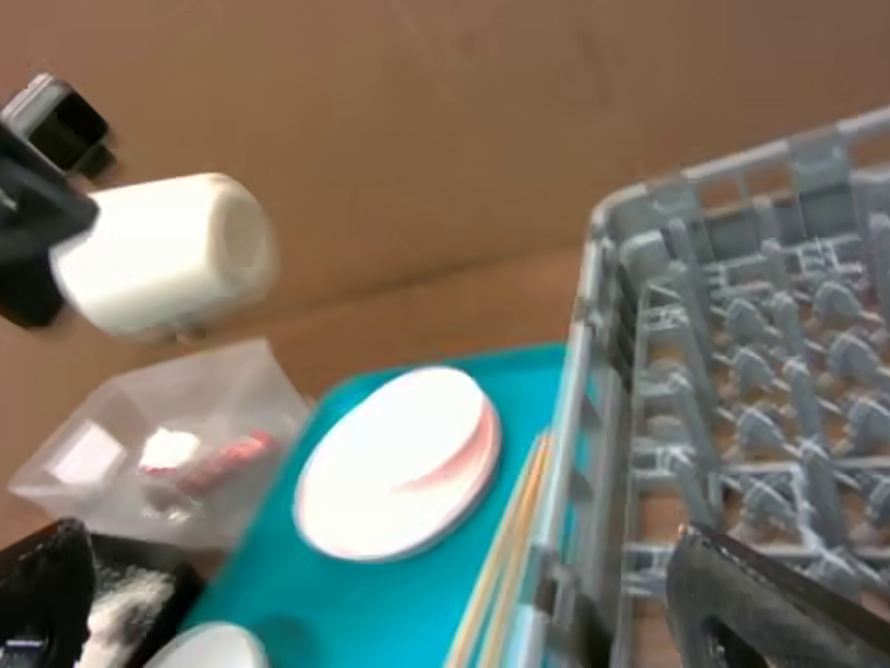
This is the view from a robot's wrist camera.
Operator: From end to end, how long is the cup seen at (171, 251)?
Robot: around 11.0 cm
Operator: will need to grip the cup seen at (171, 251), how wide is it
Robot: About 7.2 cm, judging by the image.
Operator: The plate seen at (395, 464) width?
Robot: Something like 18.2 cm.
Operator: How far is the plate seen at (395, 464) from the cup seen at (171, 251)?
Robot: approx 27.9 cm
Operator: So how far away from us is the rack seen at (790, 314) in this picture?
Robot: It's about 40.9 cm away.
